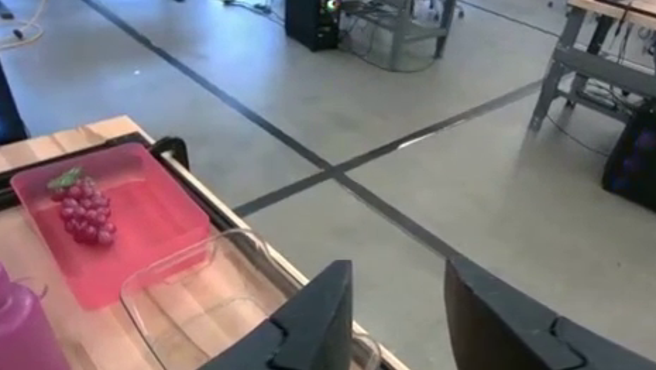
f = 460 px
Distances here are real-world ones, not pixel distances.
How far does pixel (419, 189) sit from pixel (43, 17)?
11.0ft
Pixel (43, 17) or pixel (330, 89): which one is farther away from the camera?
pixel (43, 17)
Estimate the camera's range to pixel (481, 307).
0.3ft
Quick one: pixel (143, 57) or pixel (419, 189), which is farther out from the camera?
pixel (143, 57)
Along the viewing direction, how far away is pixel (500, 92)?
11.1ft
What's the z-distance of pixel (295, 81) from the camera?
10.5ft
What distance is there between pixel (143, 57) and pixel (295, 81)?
3.6ft
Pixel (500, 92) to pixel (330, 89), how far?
4.2ft
